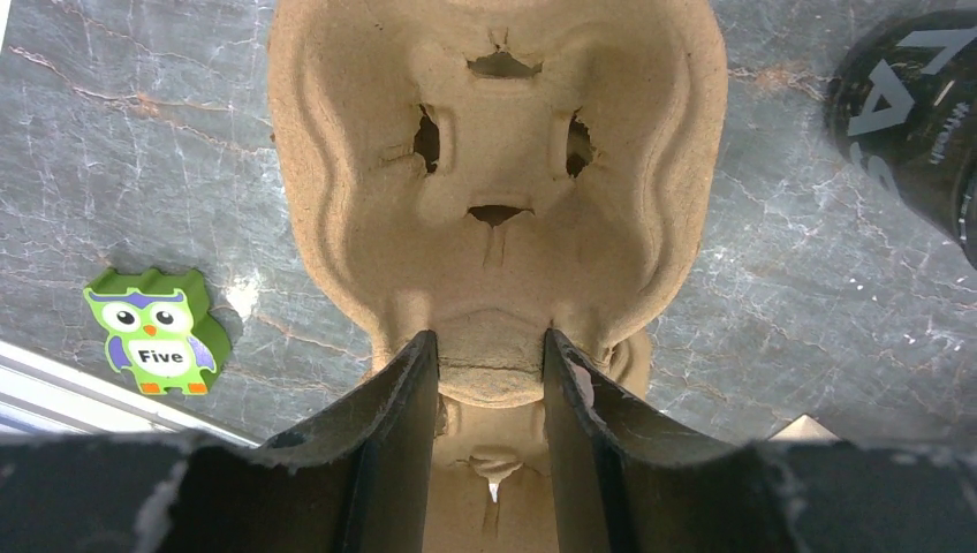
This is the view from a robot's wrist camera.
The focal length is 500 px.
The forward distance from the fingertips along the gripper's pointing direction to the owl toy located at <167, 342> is 6 cm.
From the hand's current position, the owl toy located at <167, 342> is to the left.
